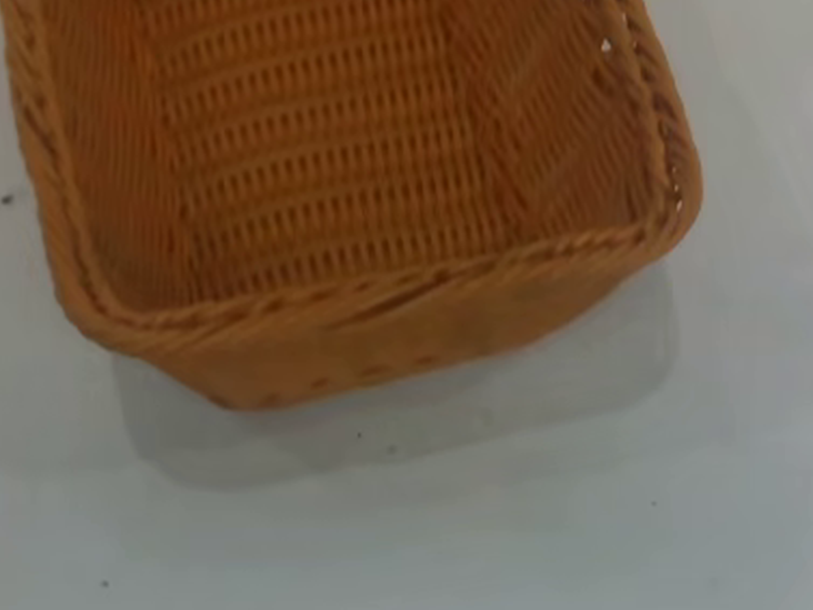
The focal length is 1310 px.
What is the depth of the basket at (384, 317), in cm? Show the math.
Actual size: about 20.6 cm
Edge pixels: (29, 175), (699, 175)
Apparent size = 699 - 29 = 670 px
Distance = focal length * actual size / apparent size = 1310 * 20.6 / 670 = 40.3 cm
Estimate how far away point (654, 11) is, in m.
0.545
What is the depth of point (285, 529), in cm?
45.9
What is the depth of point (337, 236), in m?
0.497
